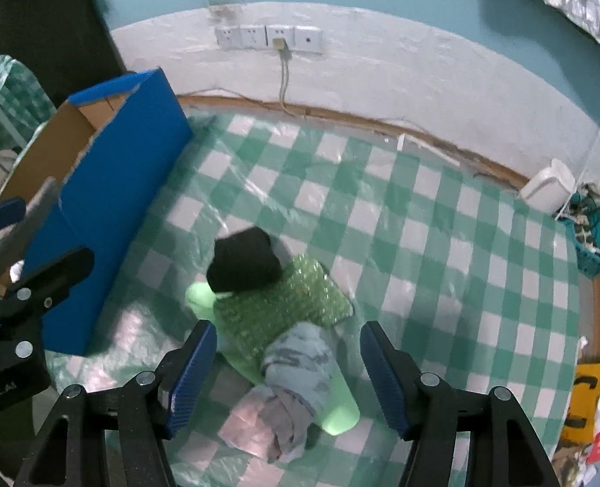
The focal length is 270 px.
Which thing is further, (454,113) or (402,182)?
(454,113)

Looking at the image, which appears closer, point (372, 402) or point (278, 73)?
point (372, 402)

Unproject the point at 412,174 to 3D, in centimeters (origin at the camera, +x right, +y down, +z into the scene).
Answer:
(12.8, -8.0, 28.3)

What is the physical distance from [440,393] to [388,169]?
0.862ft

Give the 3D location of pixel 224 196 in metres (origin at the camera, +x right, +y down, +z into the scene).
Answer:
(-0.080, -0.051, 0.279)

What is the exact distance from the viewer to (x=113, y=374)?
0.190 meters

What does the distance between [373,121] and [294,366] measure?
0.837 m

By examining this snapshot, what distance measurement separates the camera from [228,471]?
0.158 metres

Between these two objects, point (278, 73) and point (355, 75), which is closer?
point (355, 75)

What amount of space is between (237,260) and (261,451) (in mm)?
141

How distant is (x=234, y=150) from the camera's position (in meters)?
0.299

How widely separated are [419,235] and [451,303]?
0.261ft

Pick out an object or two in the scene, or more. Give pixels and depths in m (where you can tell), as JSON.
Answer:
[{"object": "green-checked cloth", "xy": [452, 246], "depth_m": 0.262}, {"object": "white appliance", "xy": [548, 189]}]

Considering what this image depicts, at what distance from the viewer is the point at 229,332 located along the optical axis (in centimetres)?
20.5

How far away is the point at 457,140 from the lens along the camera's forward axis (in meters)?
0.731

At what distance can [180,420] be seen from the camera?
0.207ft

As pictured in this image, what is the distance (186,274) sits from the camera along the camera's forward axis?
0.243 m

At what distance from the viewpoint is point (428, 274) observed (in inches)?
9.96
